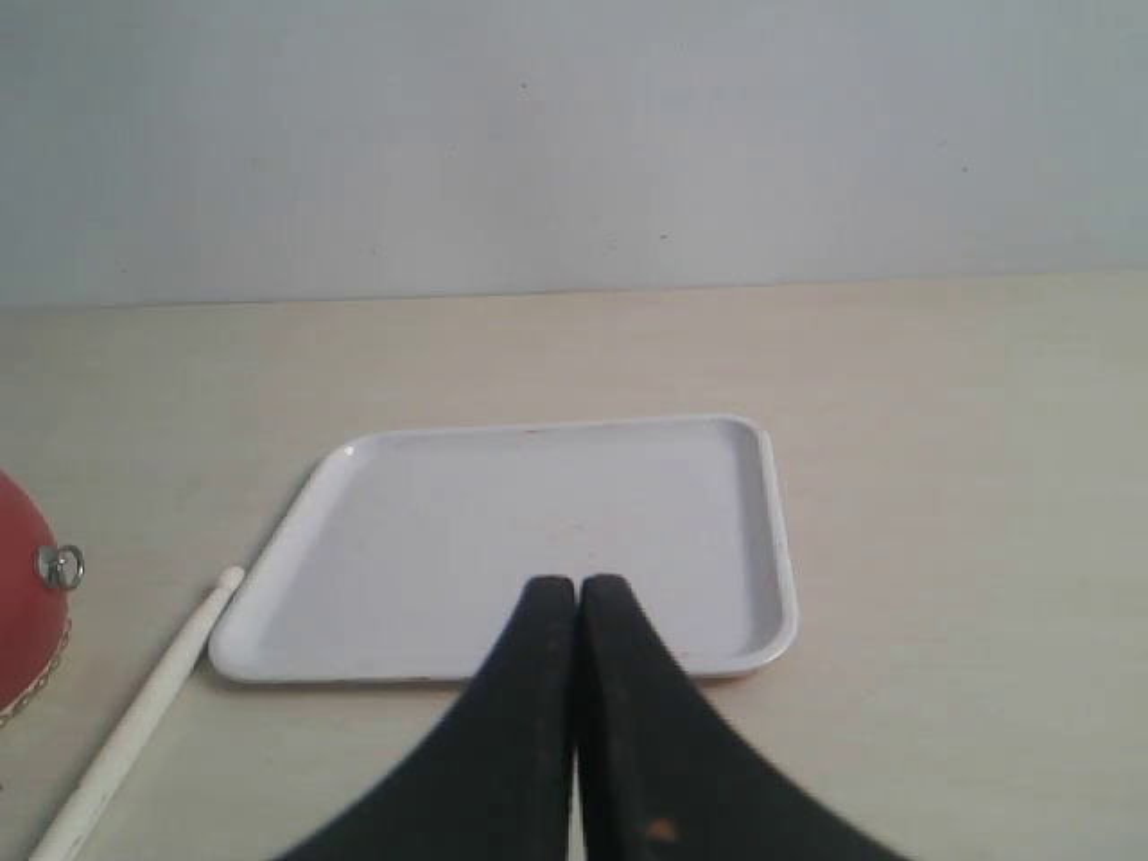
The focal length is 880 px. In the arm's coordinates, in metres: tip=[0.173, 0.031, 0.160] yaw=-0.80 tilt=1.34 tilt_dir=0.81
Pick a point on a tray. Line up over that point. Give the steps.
Tray: at (388, 578)
Where the gripper would land: below the picture
Gap right in the picture ≈ -0.121 m
Gap up in the picture ≈ 0.231 m
Picture right, in the arm's axes = (cos(yaw), sin(yaw)) = (cos(-0.80), sin(-0.80)) = (0.697, -0.717)
Picture up, in the arm's axes = (-sin(yaw), cos(yaw)) = (0.717, 0.697)
Move = gap right × picture right + gap up × picture up = -0.121 × (0.697, -0.717) + 0.231 × (0.717, 0.697) = (0.081, 0.248) m
Target = tip + move = (0.173, 0.031) + (0.081, 0.248) = (0.254, 0.279) m
Length of the move = √(0.081² + 0.248²) = 0.261 m
Lined up before moving (within 0.02 m)? 0.261 ≥ 0.02, so no
